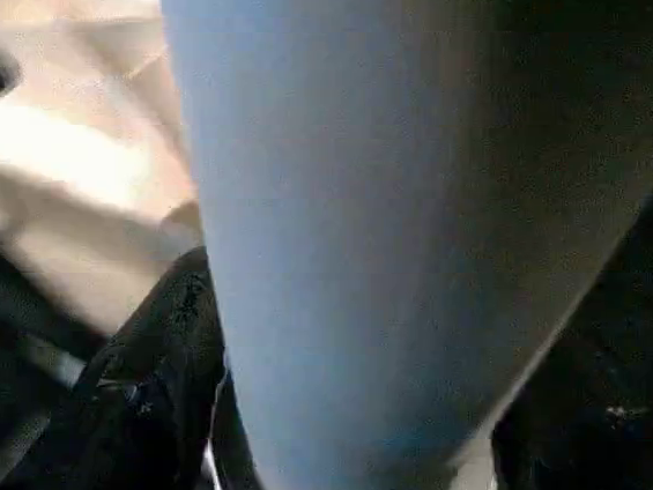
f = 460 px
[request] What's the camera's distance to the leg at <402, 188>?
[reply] It's 4.5 centimeters away.
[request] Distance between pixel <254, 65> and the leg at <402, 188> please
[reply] Around 1.8 centimeters.
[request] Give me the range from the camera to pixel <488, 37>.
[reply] I'd say 3.7 centimeters.
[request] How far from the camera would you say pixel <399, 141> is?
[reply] The camera is 4.2 centimeters from pixel <399, 141>.
